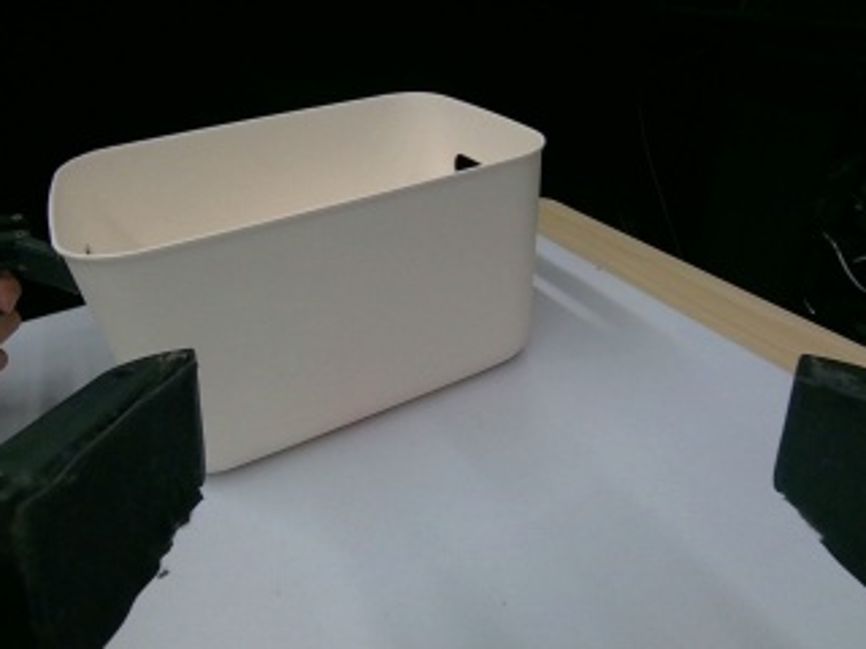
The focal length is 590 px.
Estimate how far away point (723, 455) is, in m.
0.315
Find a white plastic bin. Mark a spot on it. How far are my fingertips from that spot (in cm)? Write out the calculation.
Where the fingertips would meet: at (475, 369), depth ~ 11.2 cm
White plastic bin: at (285, 242), depth ~ 27.2 cm
Forward = object depth - fingertip depth = 27.2 - 11.2 = 16.0 cm
Right of the fingertips ~ -7.5 cm
Down from the fingertips ~ -4.7 cm
Straight-line distance = sqrt(forward**2 + right**2 + down**2) = sqrt(16.0**2 + (-7.5)**2 + (-4.7)**2) = 18.3 cm
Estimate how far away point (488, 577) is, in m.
0.269
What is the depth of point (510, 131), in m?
0.377
